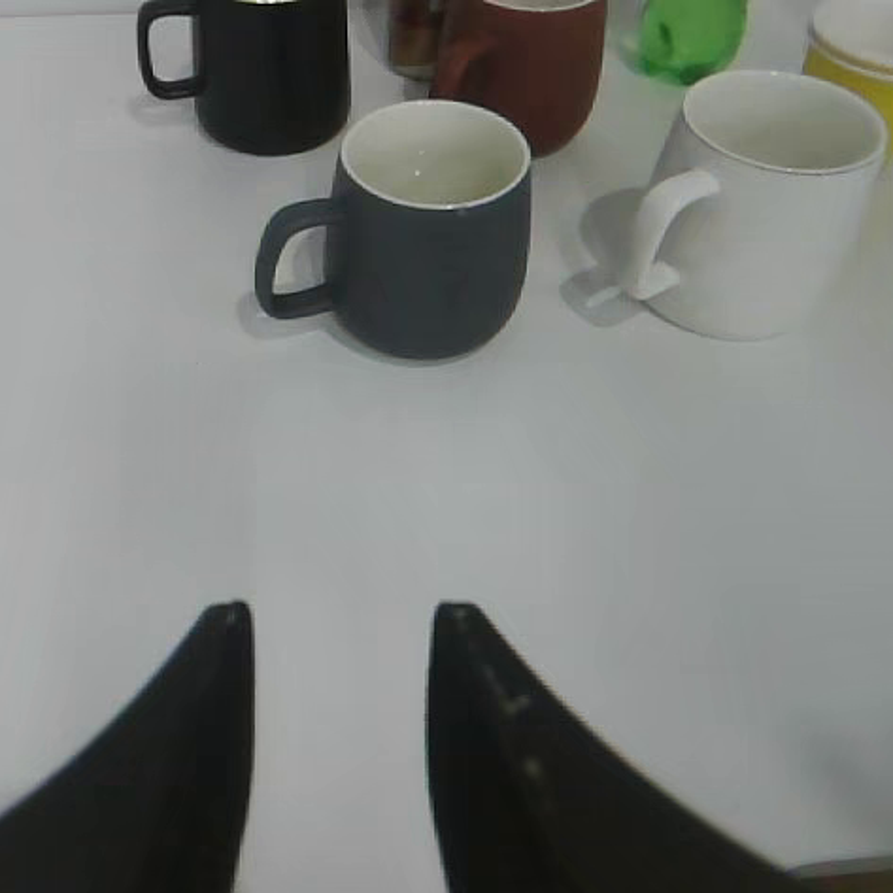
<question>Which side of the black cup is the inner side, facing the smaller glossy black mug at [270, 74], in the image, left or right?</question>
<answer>left</answer>
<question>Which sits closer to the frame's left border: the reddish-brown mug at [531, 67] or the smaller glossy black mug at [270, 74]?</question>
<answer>the smaller glossy black mug</answer>
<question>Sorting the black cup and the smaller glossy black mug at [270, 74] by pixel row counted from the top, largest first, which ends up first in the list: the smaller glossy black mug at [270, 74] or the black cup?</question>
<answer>the black cup</answer>
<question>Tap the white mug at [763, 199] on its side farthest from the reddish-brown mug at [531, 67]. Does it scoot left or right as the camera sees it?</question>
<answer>left</answer>
